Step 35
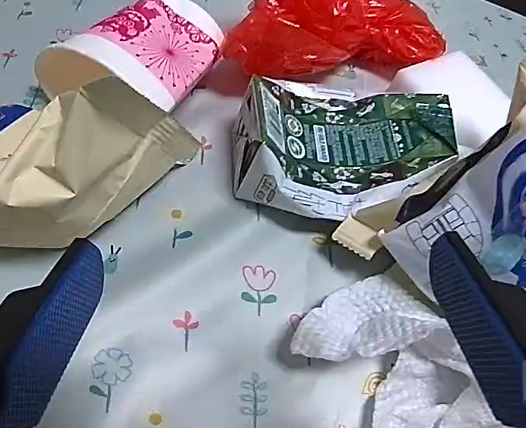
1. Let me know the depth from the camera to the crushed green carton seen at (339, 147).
About 24.0 cm.
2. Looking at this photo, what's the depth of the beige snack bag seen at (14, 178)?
About 14.3 cm.
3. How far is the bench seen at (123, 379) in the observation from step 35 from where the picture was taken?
About 18.0 cm.
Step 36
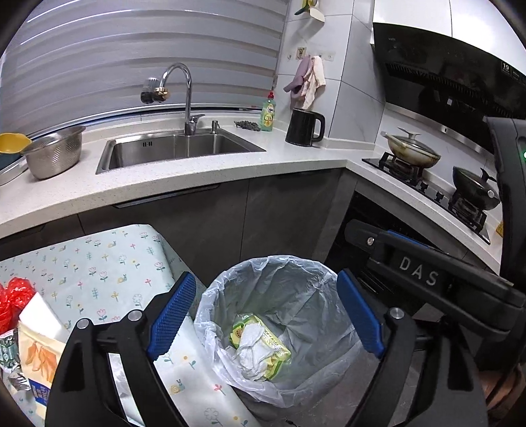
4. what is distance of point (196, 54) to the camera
About 77.4 cm.
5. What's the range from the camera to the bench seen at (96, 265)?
About 27.6 cm.
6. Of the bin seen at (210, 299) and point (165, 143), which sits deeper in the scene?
Point (165, 143).
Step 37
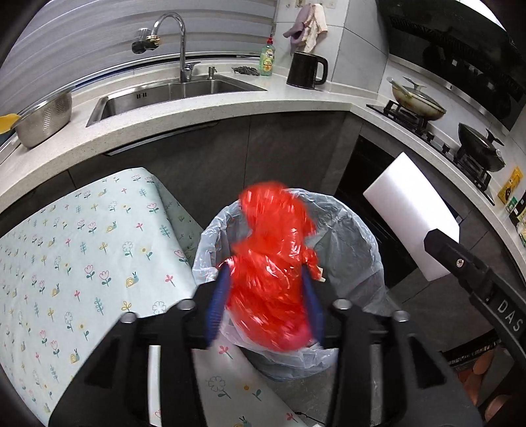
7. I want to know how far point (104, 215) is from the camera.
About 24.6 cm.
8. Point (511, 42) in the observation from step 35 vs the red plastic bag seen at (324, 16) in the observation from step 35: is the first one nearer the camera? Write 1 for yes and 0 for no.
0
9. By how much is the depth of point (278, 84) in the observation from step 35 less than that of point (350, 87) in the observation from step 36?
59.6 cm.
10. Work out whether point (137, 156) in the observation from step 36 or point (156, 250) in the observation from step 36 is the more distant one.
Point (137, 156) in the observation from step 36.
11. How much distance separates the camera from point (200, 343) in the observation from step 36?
About 22.2 cm.
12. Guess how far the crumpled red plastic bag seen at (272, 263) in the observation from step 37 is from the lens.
About 12.1 cm.
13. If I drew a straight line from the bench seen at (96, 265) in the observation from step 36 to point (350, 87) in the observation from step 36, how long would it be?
About 117.7 cm.
